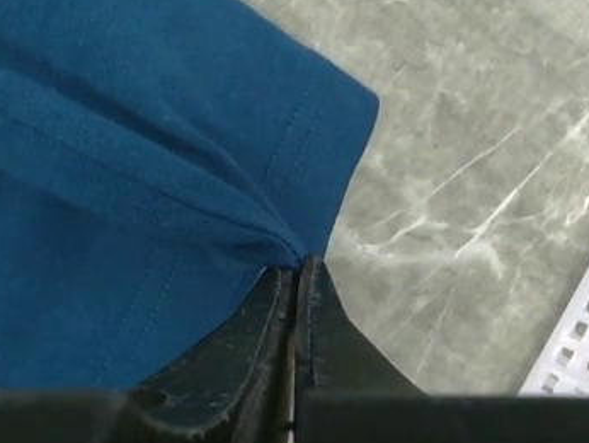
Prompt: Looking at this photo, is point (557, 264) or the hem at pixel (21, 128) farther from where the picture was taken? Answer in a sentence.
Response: Of point (557, 264) and the hem at pixel (21, 128), the one farther from the camera is point (557, 264).

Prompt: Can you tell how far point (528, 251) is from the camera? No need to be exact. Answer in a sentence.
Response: The distance between the lens and point (528, 251) is 24 cm.

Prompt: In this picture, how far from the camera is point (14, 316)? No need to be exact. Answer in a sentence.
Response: From the viewpoint of this photo, point (14, 316) is 17 cm away.

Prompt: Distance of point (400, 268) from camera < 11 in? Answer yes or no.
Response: Yes.

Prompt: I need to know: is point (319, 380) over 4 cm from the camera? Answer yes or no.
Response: Yes.

